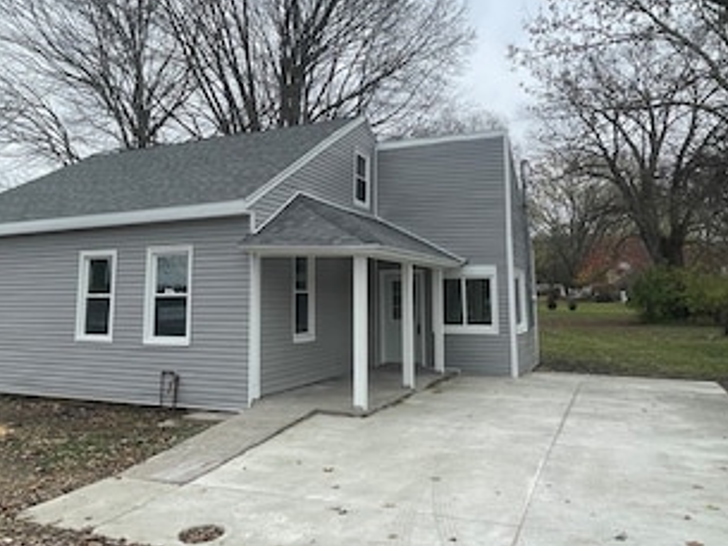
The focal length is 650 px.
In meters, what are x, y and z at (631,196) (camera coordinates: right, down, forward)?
(12.12, -3.62, 30.42)

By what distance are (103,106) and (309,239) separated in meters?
16.1

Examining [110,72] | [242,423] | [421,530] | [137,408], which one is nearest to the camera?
[421,530]

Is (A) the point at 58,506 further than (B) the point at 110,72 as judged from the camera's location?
No

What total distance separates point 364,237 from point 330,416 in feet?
8.35

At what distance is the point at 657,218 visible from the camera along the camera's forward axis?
32.6 m

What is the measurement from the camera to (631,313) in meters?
37.0

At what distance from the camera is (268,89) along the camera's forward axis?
75.5 ft

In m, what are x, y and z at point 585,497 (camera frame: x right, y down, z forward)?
(1.90, 1.93, 5.90)

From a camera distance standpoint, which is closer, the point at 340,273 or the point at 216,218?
the point at 216,218

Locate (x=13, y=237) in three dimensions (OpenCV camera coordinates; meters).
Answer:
(-6.28, -0.66, 11.12)

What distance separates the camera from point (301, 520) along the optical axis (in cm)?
523

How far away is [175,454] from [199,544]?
264cm

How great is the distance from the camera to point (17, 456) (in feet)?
24.0

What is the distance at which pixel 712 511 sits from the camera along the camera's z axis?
5632 millimetres

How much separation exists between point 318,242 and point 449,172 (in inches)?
228

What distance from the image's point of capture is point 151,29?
2150 centimetres

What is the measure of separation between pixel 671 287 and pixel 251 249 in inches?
1025

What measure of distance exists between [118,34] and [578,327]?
72.2ft

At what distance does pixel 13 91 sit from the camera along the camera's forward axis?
20.4 m

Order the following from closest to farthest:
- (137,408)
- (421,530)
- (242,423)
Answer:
1. (421,530)
2. (242,423)
3. (137,408)

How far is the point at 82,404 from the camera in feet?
34.3
